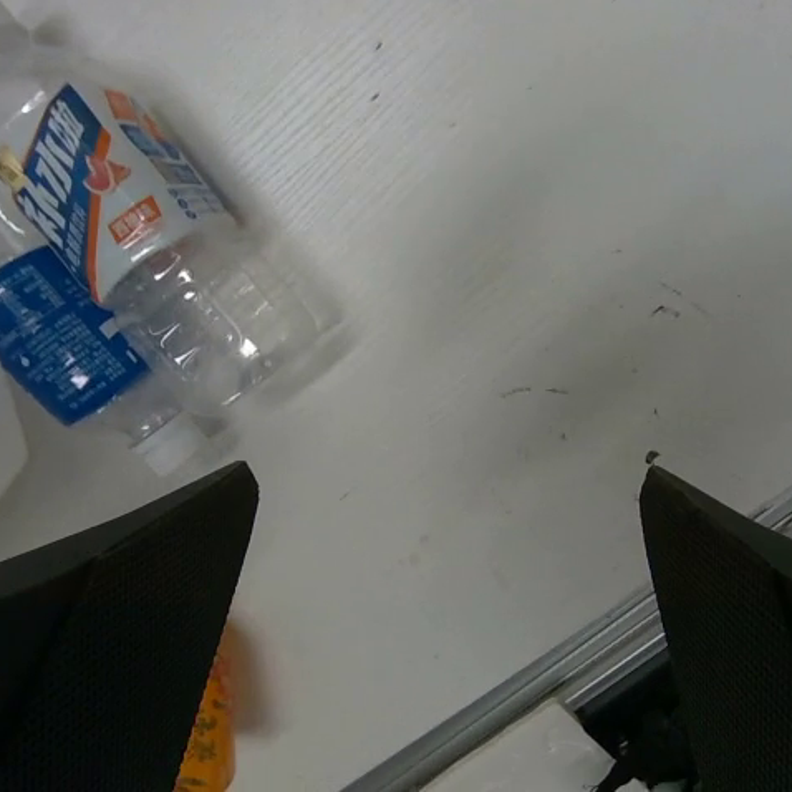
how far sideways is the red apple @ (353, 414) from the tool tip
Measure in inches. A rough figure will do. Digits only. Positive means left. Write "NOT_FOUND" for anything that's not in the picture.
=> NOT_FOUND
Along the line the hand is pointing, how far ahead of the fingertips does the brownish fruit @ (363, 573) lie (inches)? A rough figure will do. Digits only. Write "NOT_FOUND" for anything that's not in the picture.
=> NOT_FOUND
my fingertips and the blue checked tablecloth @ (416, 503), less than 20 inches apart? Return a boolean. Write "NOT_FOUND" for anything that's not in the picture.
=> NOT_FOUND
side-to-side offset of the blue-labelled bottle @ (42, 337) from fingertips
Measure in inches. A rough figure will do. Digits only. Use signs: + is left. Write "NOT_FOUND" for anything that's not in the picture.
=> 7
